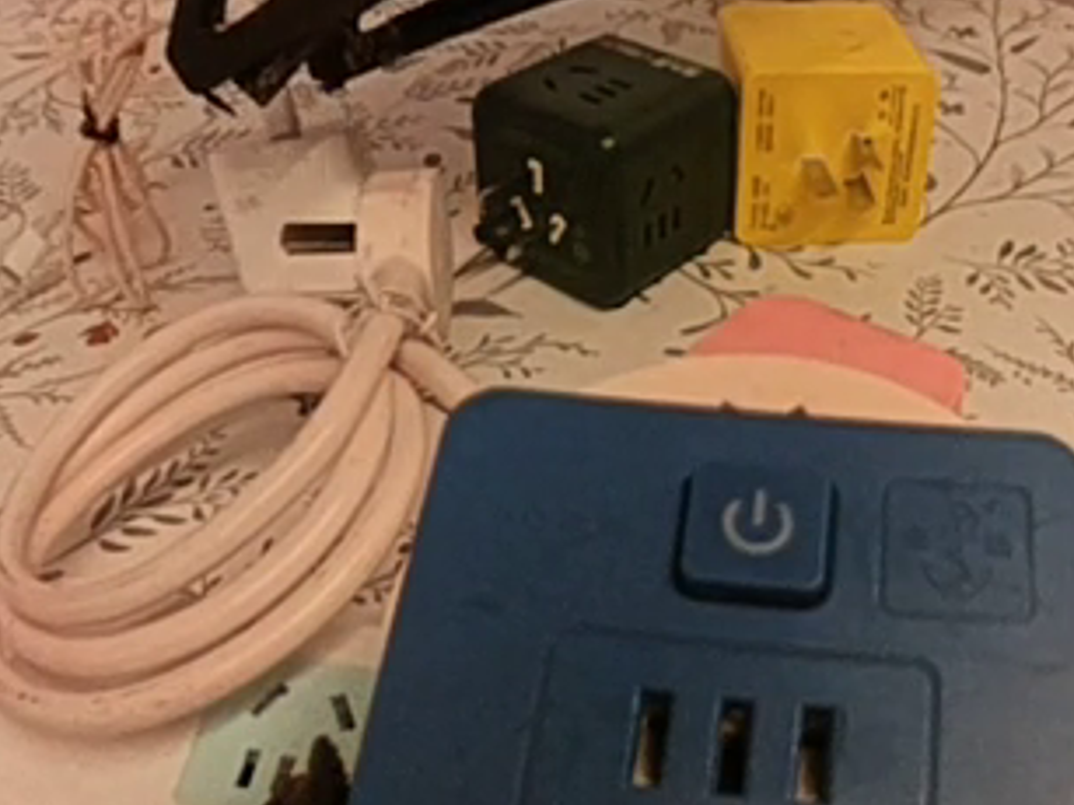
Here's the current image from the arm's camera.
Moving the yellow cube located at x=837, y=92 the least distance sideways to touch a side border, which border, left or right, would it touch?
right

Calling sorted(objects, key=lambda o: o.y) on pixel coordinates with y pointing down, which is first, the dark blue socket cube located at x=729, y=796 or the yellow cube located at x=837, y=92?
the yellow cube

